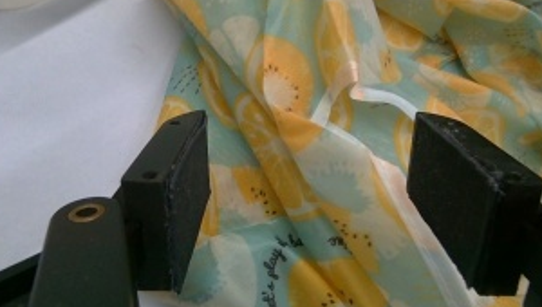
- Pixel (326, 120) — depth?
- Looks like 0.140 m.
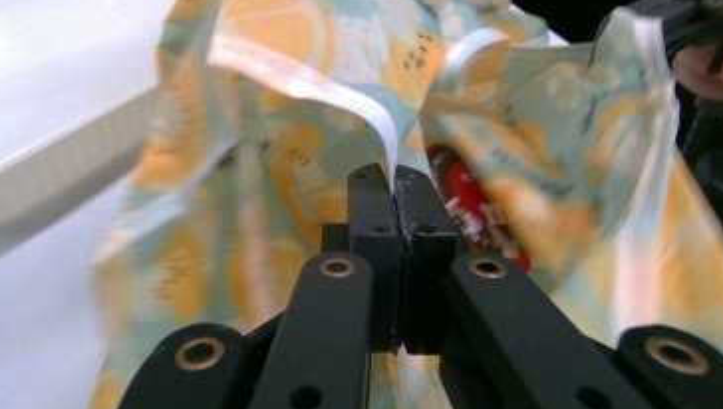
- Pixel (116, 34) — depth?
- Looks like 0.258 m.
